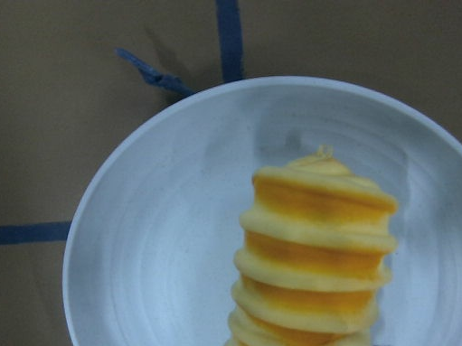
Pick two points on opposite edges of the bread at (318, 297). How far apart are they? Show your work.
True span ≈ 5.8 cm
Edges: (234, 285), (377, 306)
Apparent span = √((377 - 234)² + (306 - 285)²) = 145 px
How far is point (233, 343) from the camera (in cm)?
17.9
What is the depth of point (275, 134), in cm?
18.2
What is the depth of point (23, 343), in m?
0.234
